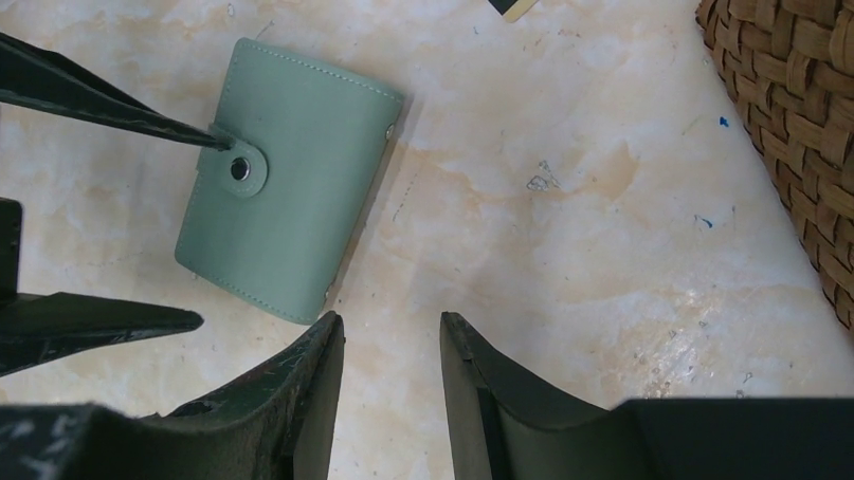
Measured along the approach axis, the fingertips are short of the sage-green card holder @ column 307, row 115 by 8.3 centimetres.
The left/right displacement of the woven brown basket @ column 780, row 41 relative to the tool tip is 9.6 centimetres to the right.
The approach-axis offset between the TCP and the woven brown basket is 3.1 centimetres.
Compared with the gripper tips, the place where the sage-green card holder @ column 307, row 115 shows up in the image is higher.
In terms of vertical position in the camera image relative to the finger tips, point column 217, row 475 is further down.
